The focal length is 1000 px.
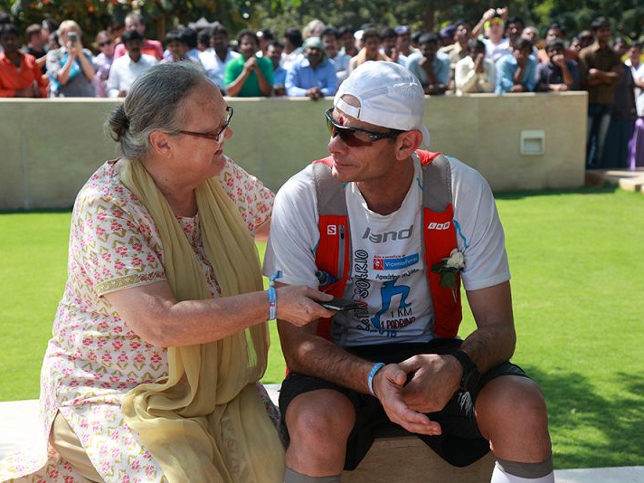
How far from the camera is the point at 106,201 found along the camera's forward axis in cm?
313

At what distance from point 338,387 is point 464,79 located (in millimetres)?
10570

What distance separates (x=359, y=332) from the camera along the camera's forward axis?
3614mm

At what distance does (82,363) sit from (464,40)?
39.7ft

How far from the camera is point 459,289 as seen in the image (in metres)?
3.68

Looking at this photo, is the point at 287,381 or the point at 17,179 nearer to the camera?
the point at 287,381

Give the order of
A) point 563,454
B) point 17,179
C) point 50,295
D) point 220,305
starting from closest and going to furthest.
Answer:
point 220,305 → point 563,454 → point 50,295 → point 17,179

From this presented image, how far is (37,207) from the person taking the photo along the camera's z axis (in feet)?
39.9

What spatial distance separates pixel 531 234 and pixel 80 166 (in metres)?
5.53

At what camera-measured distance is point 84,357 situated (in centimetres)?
320

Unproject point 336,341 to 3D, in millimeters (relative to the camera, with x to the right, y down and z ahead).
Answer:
(54, 363, 3652)

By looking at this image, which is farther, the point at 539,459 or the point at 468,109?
the point at 468,109

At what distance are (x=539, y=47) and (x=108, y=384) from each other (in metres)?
16.7

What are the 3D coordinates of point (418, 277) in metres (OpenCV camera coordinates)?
(0.35, 0.13, 3.60)

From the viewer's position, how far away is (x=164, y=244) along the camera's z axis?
3.20 meters

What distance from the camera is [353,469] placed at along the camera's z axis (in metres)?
3.33

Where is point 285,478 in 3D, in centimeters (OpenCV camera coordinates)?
(-11, 73, 308)

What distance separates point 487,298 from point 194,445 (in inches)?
45.0

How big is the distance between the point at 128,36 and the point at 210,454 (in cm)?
968

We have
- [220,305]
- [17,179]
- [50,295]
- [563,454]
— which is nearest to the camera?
[220,305]

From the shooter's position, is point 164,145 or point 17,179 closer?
point 164,145

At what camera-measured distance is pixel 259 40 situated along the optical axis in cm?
1510

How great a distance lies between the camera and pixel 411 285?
11.8 ft
